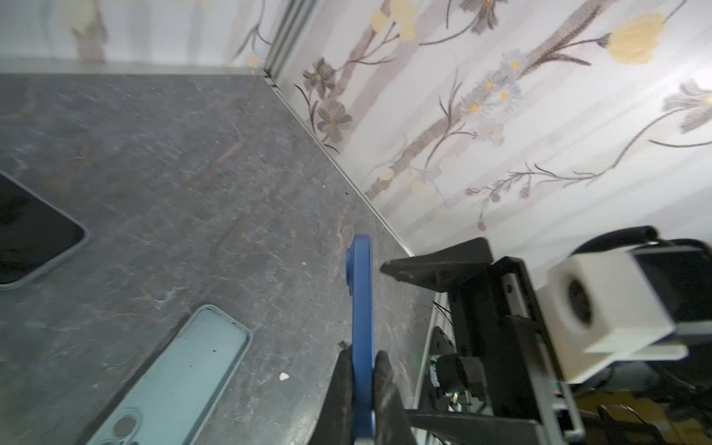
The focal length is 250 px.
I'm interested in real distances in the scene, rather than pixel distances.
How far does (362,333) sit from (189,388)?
0.952 ft

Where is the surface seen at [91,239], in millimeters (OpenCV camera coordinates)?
(-296, 20, 268)

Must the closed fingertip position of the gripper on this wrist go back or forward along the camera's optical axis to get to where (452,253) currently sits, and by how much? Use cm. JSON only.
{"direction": "forward", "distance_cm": 8.6}

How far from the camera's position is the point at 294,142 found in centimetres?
59.0

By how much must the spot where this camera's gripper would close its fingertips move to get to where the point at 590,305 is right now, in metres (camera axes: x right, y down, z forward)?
(0.101, -0.015, 0.016)

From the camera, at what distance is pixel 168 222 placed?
0.325 metres

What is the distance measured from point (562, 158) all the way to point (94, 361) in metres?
0.799

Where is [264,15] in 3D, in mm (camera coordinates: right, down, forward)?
(-230, -438, 569)

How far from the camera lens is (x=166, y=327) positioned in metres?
0.275

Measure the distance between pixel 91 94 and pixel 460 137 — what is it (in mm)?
662

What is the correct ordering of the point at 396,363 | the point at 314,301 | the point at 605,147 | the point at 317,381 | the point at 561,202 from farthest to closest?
1. the point at 561,202
2. the point at 605,147
3. the point at 396,363
4. the point at 314,301
5. the point at 317,381

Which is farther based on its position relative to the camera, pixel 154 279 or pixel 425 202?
pixel 425 202

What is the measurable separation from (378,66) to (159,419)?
681mm

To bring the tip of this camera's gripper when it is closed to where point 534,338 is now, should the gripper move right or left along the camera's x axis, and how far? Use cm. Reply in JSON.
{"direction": "right", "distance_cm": 10.6}

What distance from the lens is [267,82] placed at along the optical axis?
0.641m

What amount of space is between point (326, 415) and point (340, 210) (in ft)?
1.714

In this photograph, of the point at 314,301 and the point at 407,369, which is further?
the point at 407,369

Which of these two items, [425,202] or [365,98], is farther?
[425,202]

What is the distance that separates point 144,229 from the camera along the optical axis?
0.997ft

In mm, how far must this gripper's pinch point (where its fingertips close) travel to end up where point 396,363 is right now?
430

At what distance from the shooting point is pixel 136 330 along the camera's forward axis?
258 mm

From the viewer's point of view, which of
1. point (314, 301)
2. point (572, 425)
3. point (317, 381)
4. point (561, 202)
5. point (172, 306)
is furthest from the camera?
point (561, 202)

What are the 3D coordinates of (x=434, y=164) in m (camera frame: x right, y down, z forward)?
(0.184, -0.136, 0.654)

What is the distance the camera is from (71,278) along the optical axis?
244 millimetres

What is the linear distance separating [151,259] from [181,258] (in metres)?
0.030

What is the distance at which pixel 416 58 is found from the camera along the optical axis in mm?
567

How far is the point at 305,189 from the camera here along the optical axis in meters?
0.534
